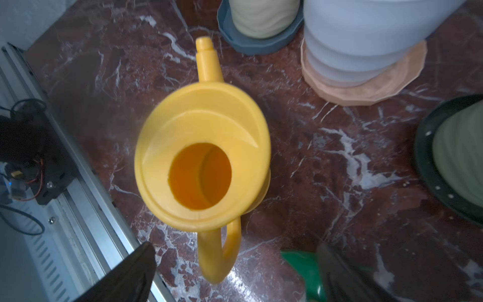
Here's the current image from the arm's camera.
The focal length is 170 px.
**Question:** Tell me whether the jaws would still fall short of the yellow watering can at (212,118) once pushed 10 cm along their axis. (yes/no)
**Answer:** no

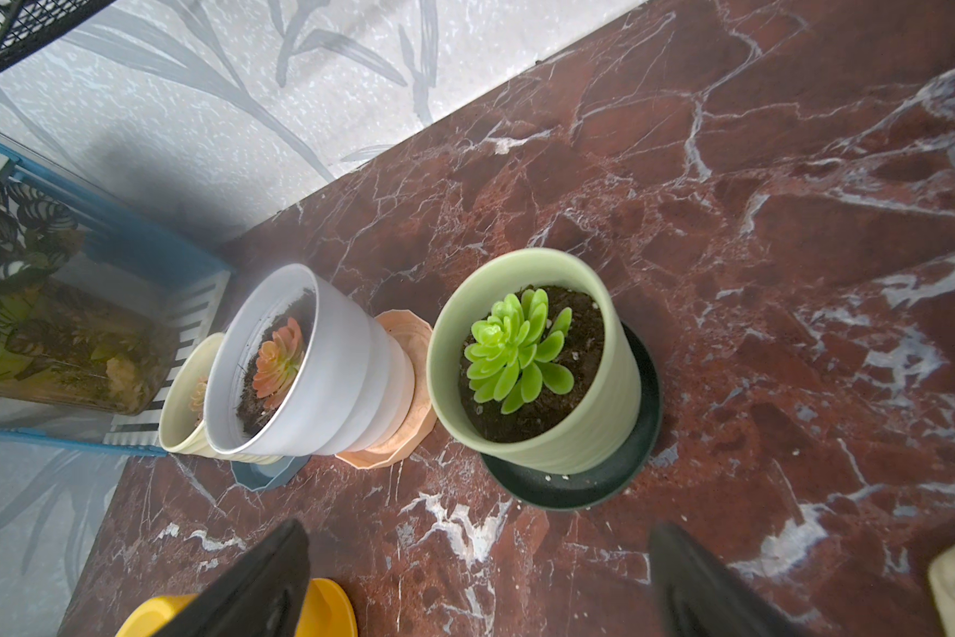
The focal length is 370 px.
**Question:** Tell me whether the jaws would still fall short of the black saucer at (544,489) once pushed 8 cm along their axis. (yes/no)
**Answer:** yes

